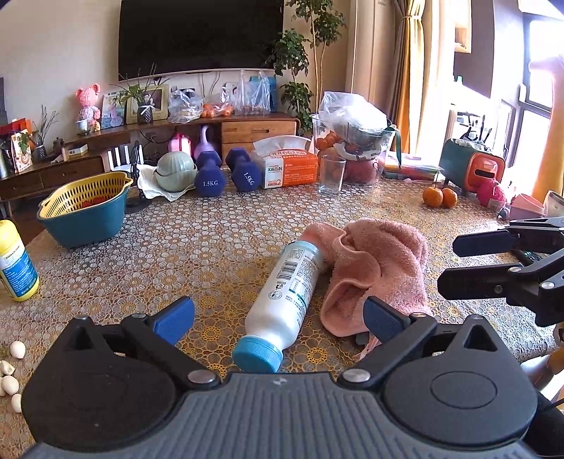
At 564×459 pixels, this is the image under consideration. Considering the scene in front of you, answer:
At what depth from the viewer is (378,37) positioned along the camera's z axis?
1328 mm

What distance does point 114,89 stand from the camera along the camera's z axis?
145.4cm

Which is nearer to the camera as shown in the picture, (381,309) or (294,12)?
(381,309)

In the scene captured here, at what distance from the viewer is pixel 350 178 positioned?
2.088 feet

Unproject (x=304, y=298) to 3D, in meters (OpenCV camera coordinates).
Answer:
(0.024, 0.061, 0.246)

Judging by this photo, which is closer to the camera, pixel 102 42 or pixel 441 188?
pixel 441 188

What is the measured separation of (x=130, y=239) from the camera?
385 mm

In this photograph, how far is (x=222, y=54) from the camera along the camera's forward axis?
59.35 inches

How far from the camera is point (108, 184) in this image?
1.448ft

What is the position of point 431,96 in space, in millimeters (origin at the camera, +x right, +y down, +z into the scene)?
(1050, -954, 1410)

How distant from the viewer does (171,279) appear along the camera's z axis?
1.034 ft

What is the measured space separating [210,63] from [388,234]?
185.9 cm

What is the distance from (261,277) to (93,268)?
25.1 cm

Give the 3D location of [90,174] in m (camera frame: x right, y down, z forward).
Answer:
(-1.308, -0.415, 1.450)

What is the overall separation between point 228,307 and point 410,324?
0.229 m

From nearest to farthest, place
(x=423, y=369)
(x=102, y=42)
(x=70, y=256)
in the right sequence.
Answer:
(x=423, y=369) → (x=70, y=256) → (x=102, y=42)

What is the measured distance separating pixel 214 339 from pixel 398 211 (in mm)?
441

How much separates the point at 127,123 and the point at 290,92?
1.230 metres

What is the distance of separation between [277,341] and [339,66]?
1.997 metres

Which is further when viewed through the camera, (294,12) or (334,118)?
(294,12)

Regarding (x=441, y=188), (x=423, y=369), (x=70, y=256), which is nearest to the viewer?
(x=423, y=369)

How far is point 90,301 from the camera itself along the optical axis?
0.265m

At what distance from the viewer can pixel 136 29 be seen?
1222 millimetres
